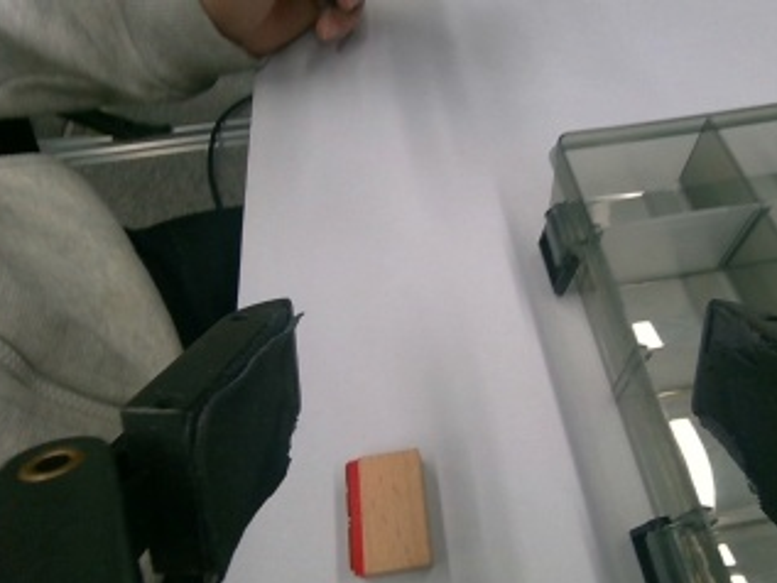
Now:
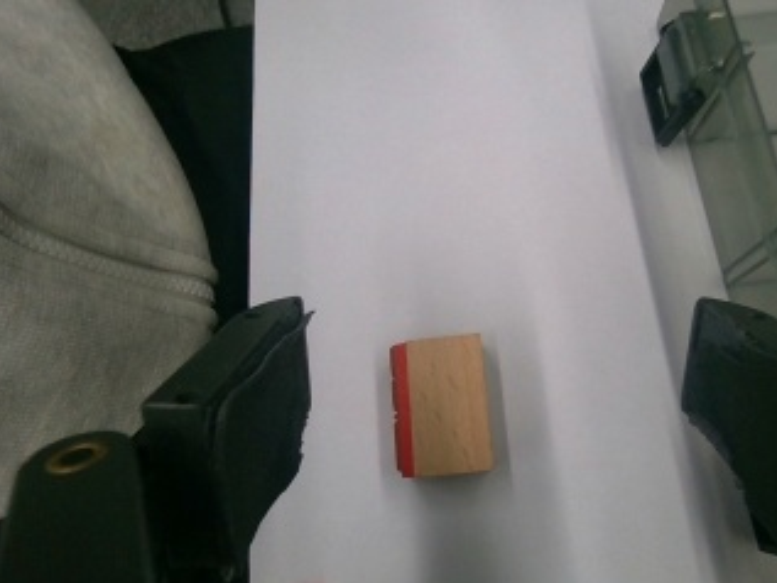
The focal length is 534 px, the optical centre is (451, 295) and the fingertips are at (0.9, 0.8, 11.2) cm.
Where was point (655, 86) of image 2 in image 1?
[548, 252]
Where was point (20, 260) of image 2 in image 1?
[37, 408]
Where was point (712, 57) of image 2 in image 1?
[577, 234]
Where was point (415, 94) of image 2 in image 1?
[365, 259]
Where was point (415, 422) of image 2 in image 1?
[365, 525]
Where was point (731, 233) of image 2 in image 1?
[611, 360]
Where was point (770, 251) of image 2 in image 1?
[630, 373]
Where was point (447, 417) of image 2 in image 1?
[391, 520]
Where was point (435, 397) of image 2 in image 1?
[381, 503]
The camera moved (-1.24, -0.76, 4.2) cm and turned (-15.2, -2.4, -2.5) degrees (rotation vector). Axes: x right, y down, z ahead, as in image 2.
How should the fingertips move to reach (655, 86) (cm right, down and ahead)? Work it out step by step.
Match in image 1: (548, 252)
Lens distortion: small
Corrected for the turn = (548, 252) rotated by (15.2, 2.4, 2.5) degrees = (583, 107)
Parallax in x = 583 − 655 = -72 px
Pixels from centre = 583 − 451 = 132 px
Depth = (focal length × move right − pixels from centre × move ahead) / parallax = (534 × (-1.24) − 132 × 4.2) / (-72) = (-662.16 − 554.4) / (-72) = -1216.56 / (-72) = 16.9 cm
Right of the camera = (x − centre x) × depth / focal length = (655 − 451) × 16.9 / 534 = 6.5 cm
Down from the camera = (y − centre y) × depth / focal length = (86 − 295) × 16.9 / 534 = -6.6 cm
Offset = (right, down, depth) − fingertips = (6.5, -6.6, 16.9) − (0.9, 0.8, 11.2) = (5.6, -7.4, 5.7) cm
Between the fingers? no
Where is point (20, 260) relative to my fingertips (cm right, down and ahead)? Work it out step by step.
Match in image 1: (37, 408)
Lens distortion: small
Corrected for the turn = (37, 408) rotated by (15.2, 2.4, 2.5) degrees = (76, 247)
Parallax in x = 76 − 20 = 56 px
Pixels from centre = 76 − 451 = -375 px
Depth = (focal length × move right − pixels from centre × move ahead) / parallax = (534 × (-1.24) − (-375) × 4.2) / 56 = (-662.16 − (-1575)) / 56 = 912.84 / 56 = 16.3 cm
Right of the camera ≈ -13.3 cm
Down from the camera ≈ -1.1 cm
Offset = (right, down, depth) − fingertips = (-13.3, -1.1, 16.3) − (0.9, 0.8, 11.2) = (-14.2, -1.9, 5.1) cm
Between the fingers? no
